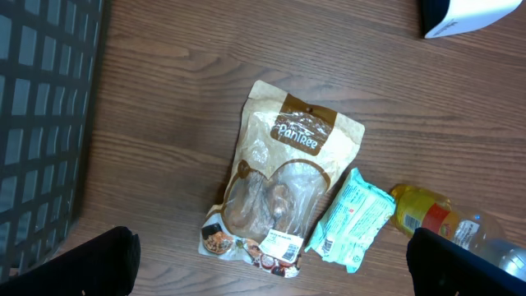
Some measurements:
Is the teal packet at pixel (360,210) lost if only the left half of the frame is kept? Yes
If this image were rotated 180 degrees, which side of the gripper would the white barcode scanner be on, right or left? Left
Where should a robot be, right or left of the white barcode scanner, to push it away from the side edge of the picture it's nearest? Right
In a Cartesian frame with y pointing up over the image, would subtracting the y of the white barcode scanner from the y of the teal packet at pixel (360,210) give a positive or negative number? Negative
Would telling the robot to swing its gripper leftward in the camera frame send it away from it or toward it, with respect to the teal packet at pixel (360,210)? Away from it
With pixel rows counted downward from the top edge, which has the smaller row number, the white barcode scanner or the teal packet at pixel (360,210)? The white barcode scanner
